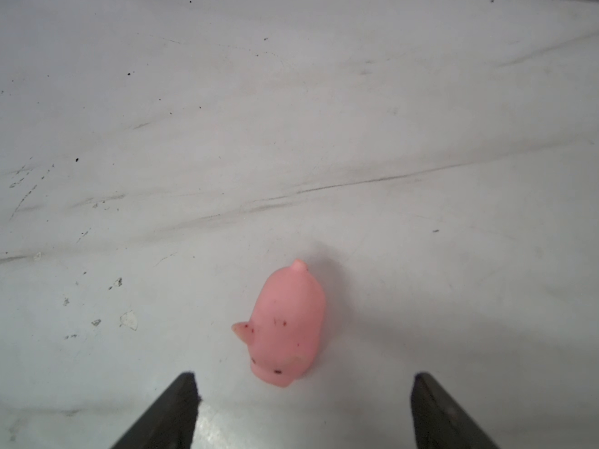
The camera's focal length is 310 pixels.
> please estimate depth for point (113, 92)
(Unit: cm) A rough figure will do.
approximately 24 cm
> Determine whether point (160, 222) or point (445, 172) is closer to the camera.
point (445, 172)
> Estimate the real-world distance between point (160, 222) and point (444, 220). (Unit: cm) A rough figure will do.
approximately 16 cm
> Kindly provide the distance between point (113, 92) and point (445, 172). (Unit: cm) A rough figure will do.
approximately 25 cm
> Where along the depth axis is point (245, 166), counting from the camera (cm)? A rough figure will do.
approximately 18 cm
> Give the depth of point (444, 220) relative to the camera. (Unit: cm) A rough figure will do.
approximately 14 cm
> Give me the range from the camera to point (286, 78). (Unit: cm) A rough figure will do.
approximately 20 cm
